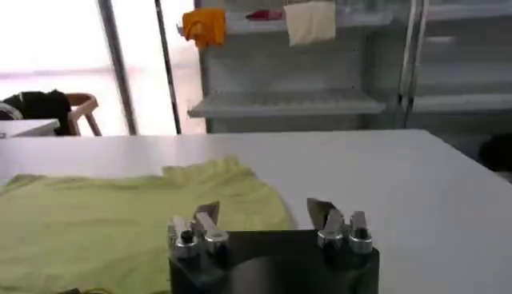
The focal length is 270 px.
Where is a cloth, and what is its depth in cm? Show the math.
Pixel: (310, 15)
Edges: (286, 25), (334, 19)
Span in the image = sqrt((334 - 286)^2 + (25 - 19)^2) = 48 px
True span: about 19.7 cm
Distance from the camera = focal length * true span / span in the image = 270 * 19.7 / 48 = 110.8 cm
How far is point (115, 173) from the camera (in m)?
0.520
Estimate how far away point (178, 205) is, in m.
0.403
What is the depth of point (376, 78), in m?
1.384
